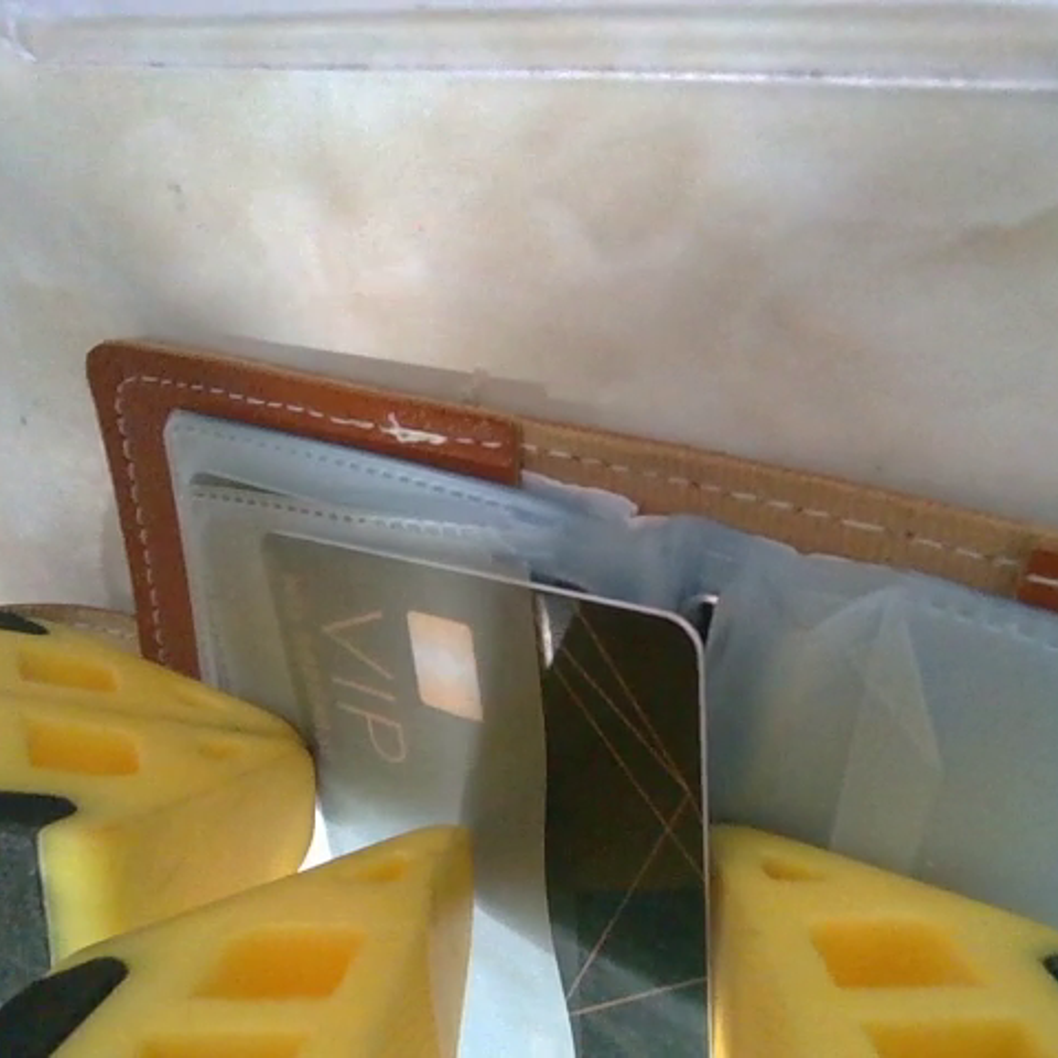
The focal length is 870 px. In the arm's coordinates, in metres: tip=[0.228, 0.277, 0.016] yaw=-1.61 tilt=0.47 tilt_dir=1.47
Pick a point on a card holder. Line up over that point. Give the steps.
Card holder: pixel (316, 419)
Where the gripper would land: (585, 866)
Error right in the picture ≈ -0.034 m
Error up in the picture ≈ 0.045 m
Picture right, in the arm's axes = (cos(yaw), sin(yaw)) = (cos(-1.61), sin(-1.61)) = (-0.039, -0.999)
Picture up, in the arm's axes = (-sin(yaw), cos(yaw)) = (0.999, -0.039)
Move = error right × picture right + error up × picture up = -0.034 × (-0.039, -0.999) + 0.045 × (0.999, -0.039) = (0.046, 0.032) m
Target = tip + move = (0.228, 0.277) + (0.046, 0.032) = (0.274, 0.309) m
Distance to move = √(0.046² + 0.032²) = 0.056 m
Lined up before moving (within 0.02 m)? 0.056 ≥ 0.02, so no
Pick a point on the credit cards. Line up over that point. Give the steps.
Credit cards: pixel (620, 772)
Where the gripper would land: (585, 866)
Error right in the picture ≈ 0.004 m
Error up in the picture ≈ 0.016 m
Picture right, in the arm's axes = (cos(yaw), sin(yaw)) = (cos(-1.61), sin(-1.61)) = (-0.039, -0.999)
Picture up, in the arm's axes = (-sin(yaw), cos(yaw)) = (0.999, -0.039)
Move = error right × picture right + error up × picture up = 0.004 × (-0.039, -0.999) + 0.016 × (0.999, -0.039) = (0.016, -0.005) m
Target = tip + move = (0.228, 0.277) + (0.016, -0.005) = (0.244, 0.272) m
Distance to move = √(0.016² + (-0.005)²) = 0.017 m
Lined up before moving (within 0.02 m)? 0.017 < 0.02, so yes
